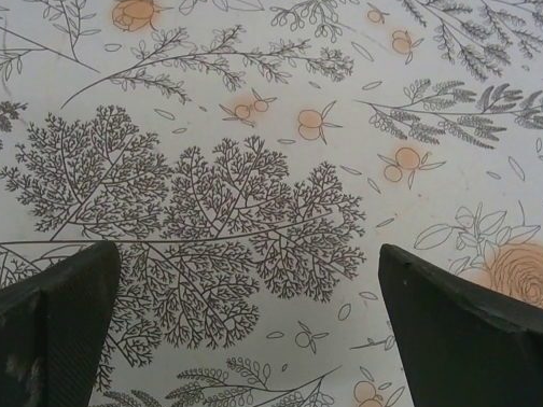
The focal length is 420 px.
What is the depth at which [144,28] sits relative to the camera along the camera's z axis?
0.607ft

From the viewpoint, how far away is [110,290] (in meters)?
0.135

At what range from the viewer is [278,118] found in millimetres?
187

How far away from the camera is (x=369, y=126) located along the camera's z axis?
7.72 inches

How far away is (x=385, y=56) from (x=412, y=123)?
37 millimetres

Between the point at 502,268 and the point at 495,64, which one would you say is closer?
the point at 502,268

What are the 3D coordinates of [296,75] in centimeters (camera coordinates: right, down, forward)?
(1.1, -5.9, 19.5)

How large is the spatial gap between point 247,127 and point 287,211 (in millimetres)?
41

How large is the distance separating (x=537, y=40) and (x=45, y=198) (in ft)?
0.842

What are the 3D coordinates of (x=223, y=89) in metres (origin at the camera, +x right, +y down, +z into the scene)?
(-0.021, -0.050, 0.185)

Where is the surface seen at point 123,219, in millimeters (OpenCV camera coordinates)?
(-58, 6, 161)

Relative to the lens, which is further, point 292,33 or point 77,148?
point 292,33

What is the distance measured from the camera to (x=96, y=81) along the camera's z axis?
6.82 inches

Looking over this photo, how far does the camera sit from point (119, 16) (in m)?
0.184

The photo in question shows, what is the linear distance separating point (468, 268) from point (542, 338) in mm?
121

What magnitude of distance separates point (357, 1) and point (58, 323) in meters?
0.200

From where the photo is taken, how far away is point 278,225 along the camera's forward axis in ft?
0.571

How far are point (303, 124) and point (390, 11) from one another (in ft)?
0.274

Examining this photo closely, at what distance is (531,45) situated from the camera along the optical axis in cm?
23.2

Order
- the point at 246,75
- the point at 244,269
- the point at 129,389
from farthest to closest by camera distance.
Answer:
the point at 246,75
the point at 244,269
the point at 129,389

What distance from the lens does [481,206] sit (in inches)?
7.77

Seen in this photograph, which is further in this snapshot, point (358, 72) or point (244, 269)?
point (358, 72)

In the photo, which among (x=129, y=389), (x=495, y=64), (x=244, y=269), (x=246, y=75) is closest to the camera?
(x=129, y=389)
